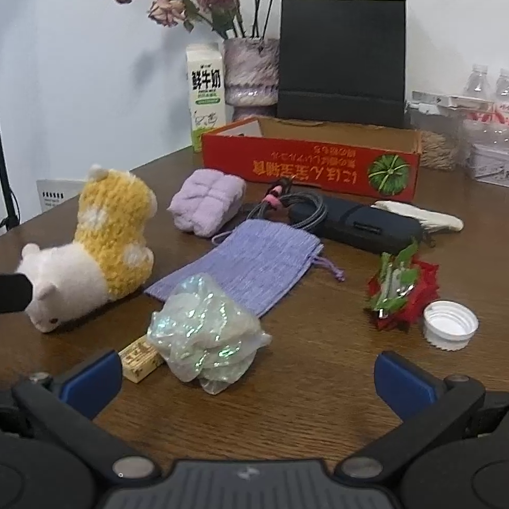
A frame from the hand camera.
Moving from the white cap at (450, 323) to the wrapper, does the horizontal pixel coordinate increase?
no
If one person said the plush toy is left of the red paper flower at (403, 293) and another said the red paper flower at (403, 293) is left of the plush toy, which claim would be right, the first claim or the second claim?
the first claim
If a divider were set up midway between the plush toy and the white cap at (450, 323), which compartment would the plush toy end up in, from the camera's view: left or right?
left
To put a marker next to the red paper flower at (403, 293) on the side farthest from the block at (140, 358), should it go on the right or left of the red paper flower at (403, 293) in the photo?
right
